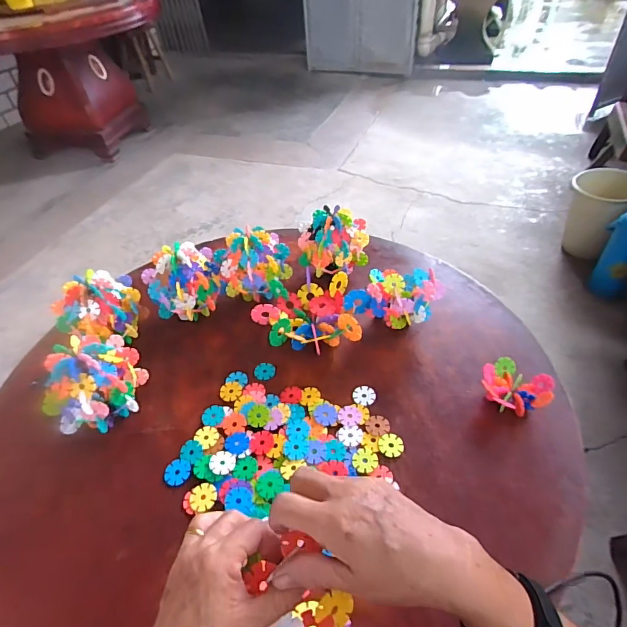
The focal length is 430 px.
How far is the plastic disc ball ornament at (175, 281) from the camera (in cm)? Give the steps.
Edges: (182, 242), (181, 320)
Real size ≈ 12.9 cm
Size in pixels = √((182 − 181)² + (320 − 242)²) = 78 px
Distance from the camera = focal length × real size ÷ size in pixels = 430 × 12.9 ÷ 78 = 71.1 cm
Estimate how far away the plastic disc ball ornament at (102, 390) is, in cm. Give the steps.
Edges: (45, 382), (146, 382)
Real size ≈ 13.3 cm
Size in pixels = 146 − 45 = 101 px
Distance from the camera = focal length × real size ÷ size in pixels = 430 × 13.3 ÷ 101 = 56.6 cm
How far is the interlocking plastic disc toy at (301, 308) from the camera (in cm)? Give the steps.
Edges: (250, 314), (348, 282)
Real size ≈ 16.1 cm
Size in pixels = √((348 − 250)² + (314 − 282)²) = 103 px
Distance from the camera = focal length × real size ÷ size in pixels = 430 × 16.1 ÷ 103 = 67.2 cm
